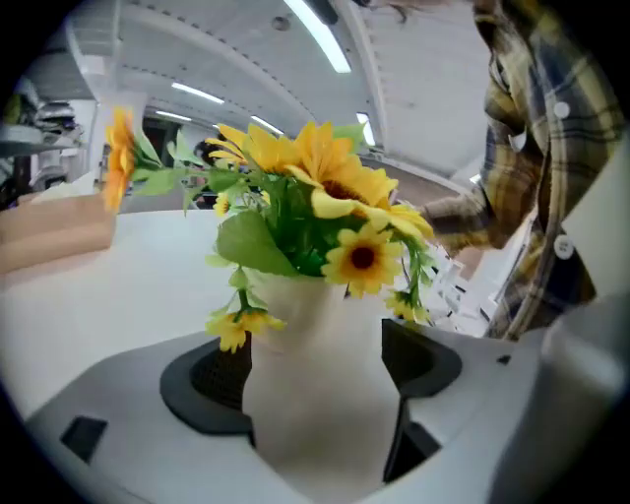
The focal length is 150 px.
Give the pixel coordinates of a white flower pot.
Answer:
(319, 393)

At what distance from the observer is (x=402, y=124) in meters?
2.211

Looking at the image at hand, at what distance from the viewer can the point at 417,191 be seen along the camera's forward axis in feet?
11.789

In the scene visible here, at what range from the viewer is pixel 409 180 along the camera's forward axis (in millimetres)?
3632
